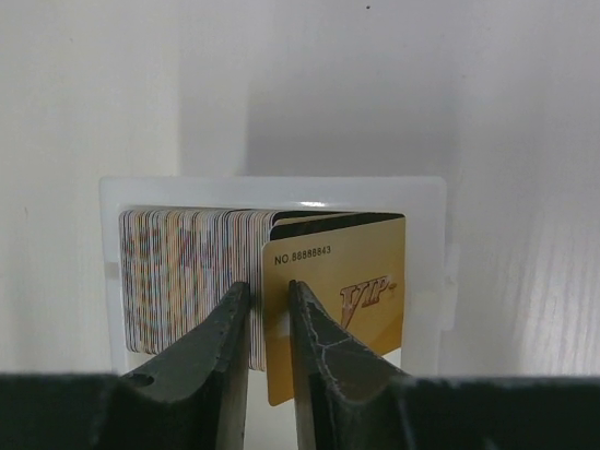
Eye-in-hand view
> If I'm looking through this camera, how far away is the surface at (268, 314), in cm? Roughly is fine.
Roughly 15 centimeters from the viewpoint.
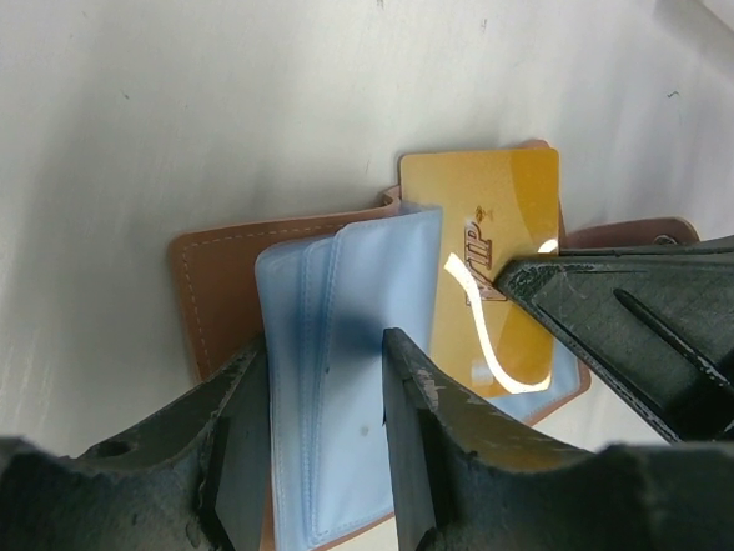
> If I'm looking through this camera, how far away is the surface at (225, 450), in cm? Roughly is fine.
Roughly 8 centimeters from the viewpoint.
